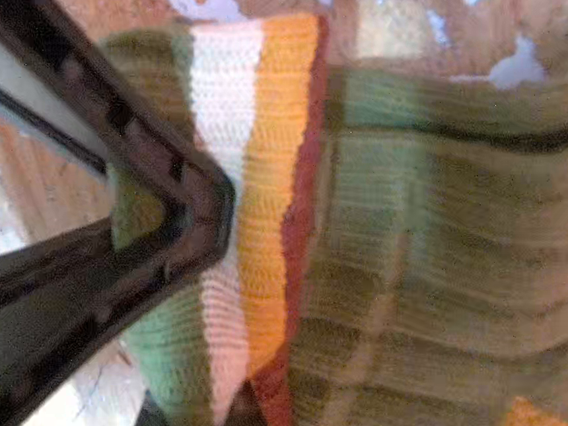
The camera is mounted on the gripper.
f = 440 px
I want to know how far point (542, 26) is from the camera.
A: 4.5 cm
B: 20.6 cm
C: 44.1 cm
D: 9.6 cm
D: 9.6 cm

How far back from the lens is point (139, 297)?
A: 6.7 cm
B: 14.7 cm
A: 6.7 cm

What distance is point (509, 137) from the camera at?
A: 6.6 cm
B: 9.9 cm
B: 9.9 cm

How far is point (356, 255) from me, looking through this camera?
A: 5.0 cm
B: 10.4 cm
B: 10.4 cm

